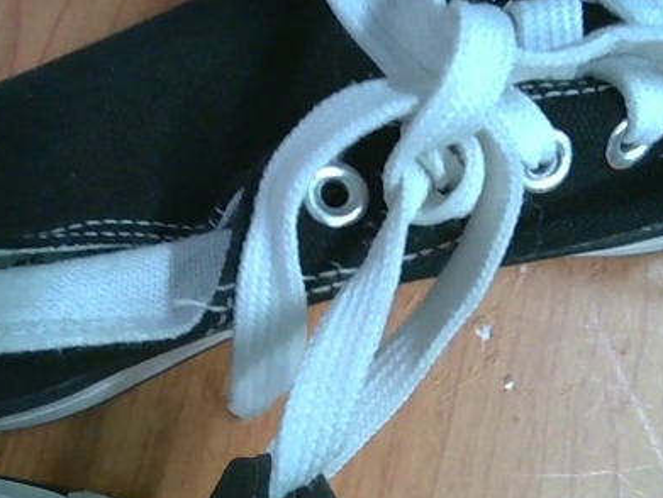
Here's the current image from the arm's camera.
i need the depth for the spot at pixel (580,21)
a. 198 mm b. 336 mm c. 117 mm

c

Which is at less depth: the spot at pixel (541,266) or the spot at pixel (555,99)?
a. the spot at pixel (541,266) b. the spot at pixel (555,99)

b

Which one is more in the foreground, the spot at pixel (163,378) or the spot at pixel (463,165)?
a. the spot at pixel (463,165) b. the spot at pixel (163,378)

a

